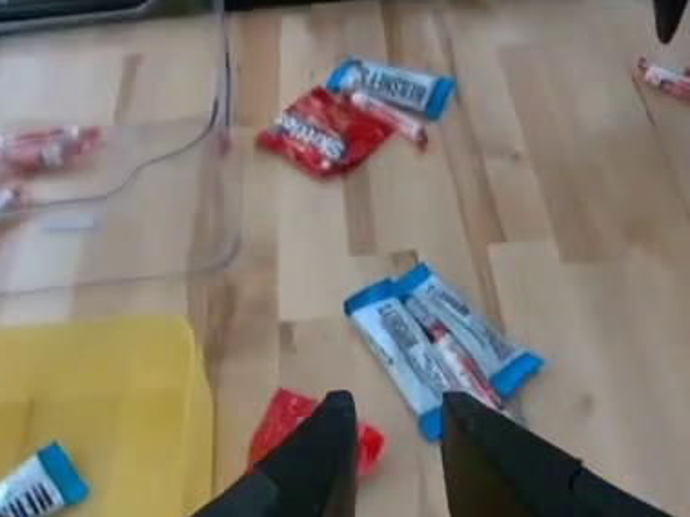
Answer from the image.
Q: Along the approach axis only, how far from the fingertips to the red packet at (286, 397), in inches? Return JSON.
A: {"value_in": 7.4}
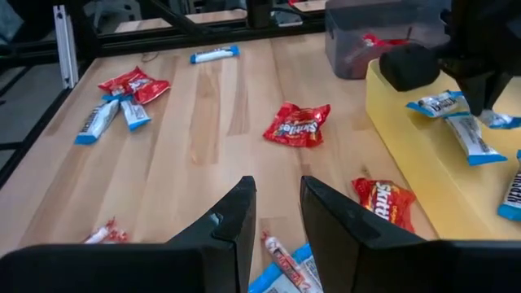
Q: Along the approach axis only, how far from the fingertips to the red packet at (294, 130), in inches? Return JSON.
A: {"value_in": 9.2}
